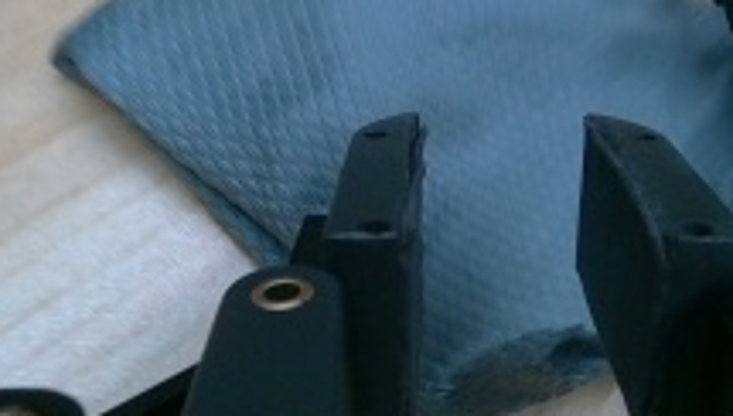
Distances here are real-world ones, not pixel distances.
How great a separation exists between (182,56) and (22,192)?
38mm

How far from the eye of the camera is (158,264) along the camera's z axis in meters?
0.14

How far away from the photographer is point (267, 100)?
13.7cm

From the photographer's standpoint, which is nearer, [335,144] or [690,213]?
[690,213]

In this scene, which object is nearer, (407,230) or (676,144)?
(407,230)

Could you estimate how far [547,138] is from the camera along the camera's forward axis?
15.0 cm

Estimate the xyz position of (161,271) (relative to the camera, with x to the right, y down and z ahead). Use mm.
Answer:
(-36, 11, 138)

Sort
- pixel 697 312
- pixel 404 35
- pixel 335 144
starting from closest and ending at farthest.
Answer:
1. pixel 697 312
2. pixel 335 144
3. pixel 404 35

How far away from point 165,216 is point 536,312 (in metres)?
0.07

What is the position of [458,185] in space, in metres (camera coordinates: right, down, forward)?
(0.017, -0.004, 0.134)

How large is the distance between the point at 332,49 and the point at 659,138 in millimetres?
75

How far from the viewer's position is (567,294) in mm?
126

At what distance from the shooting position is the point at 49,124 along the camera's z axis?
14.9 centimetres

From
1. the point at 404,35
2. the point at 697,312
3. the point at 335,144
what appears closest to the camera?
the point at 697,312

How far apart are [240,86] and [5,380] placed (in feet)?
0.20

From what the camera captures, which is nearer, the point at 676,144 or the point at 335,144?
the point at 335,144

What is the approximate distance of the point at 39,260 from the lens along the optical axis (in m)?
0.14

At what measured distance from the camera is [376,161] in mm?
90

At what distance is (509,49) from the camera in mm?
161

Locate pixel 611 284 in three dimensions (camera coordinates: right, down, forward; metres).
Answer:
(0.029, 0.009, 0.087)

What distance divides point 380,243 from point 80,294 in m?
0.08

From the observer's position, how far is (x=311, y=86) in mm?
140
